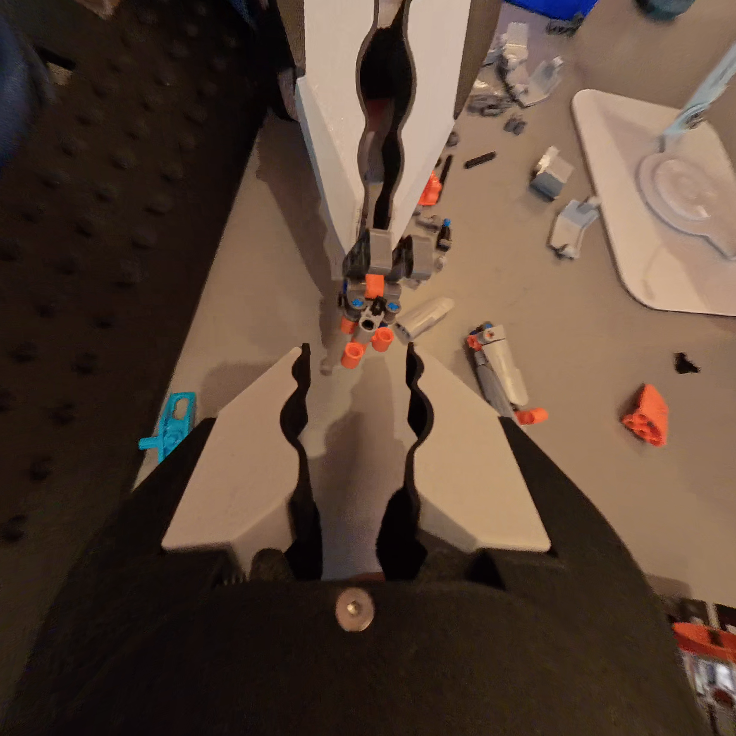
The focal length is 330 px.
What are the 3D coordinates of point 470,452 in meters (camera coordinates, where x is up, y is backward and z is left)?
(-0.021, -0.081, -0.025)

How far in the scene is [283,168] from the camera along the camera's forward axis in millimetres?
223

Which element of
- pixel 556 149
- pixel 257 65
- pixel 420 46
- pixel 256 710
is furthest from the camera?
pixel 556 149

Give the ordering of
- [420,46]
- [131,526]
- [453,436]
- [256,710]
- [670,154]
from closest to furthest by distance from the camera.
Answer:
[256,710], [131,526], [453,436], [420,46], [670,154]

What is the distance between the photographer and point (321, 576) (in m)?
0.154

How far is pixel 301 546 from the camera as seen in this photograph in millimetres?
155

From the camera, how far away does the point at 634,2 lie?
40.9 centimetres

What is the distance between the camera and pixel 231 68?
0.697 ft

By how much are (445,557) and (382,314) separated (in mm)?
95

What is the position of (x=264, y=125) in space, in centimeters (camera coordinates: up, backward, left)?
(16.3, -23.0, 7.0)

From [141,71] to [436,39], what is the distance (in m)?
0.175

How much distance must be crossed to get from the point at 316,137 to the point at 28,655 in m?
0.209

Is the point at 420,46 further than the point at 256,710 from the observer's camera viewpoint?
Yes

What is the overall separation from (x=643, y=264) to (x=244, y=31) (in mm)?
330

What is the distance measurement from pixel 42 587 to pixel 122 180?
185 mm

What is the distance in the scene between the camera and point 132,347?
0.148 metres

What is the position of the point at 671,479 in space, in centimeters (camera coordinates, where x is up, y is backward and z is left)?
(-7.2, -21.6, -19.4)

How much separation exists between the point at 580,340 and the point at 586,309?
0.086 feet

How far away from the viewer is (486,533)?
64mm

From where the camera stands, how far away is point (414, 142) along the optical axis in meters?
0.136

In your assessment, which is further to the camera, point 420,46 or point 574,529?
point 420,46

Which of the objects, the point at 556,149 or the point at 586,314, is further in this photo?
the point at 556,149

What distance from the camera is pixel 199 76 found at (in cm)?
20.3
